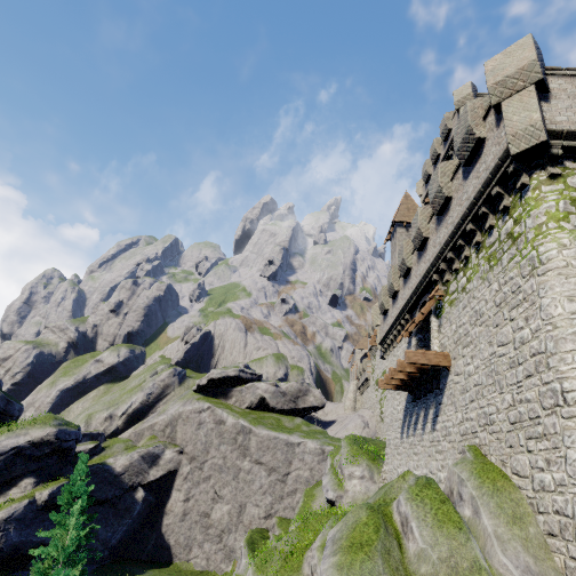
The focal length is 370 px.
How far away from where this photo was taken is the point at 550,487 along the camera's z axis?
327 inches

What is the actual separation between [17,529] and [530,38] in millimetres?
44273

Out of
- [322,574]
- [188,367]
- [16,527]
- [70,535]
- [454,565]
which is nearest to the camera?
[454,565]

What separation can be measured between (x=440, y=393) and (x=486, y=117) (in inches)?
428

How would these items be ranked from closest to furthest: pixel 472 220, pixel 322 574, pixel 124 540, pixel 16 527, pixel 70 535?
pixel 322 574, pixel 472 220, pixel 70 535, pixel 16 527, pixel 124 540

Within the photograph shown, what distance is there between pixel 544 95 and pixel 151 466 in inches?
1885

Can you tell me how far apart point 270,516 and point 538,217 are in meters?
39.1

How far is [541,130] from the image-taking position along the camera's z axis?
10.5 m

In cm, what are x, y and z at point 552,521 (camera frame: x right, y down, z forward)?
(596, 531, 809)

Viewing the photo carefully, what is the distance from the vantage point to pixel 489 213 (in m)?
12.8

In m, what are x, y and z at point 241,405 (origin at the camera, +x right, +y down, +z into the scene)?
(-6.48, 16.39, 49.68)

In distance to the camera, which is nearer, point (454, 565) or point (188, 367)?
point (454, 565)

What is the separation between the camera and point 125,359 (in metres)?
74.0

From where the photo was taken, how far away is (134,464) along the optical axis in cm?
4120

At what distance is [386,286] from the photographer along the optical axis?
27123 millimetres

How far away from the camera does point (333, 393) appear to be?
78534 mm

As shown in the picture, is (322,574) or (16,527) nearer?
(322,574)

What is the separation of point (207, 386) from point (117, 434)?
15205 millimetres

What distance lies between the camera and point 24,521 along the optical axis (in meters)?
29.7

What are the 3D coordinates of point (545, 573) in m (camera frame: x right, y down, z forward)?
(5.54, 6.17, 7.65)

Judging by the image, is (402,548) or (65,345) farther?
(65,345)

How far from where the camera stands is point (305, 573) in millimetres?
17580

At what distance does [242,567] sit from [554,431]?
3141 cm
